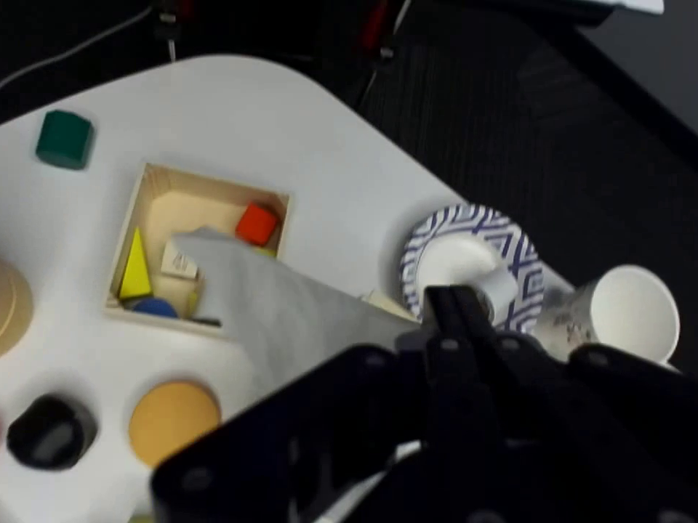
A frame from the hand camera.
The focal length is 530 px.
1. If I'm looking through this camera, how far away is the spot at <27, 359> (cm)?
Approx. 44.9 cm
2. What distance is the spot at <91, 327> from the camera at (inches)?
Approx. 18.3 in
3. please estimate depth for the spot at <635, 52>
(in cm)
Approx. 152.5 cm
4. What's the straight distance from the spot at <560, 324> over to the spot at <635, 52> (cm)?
Approx. 136.0 cm
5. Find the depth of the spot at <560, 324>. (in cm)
Approx. 50.6 cm
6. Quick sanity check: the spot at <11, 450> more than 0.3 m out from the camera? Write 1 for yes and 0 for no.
1
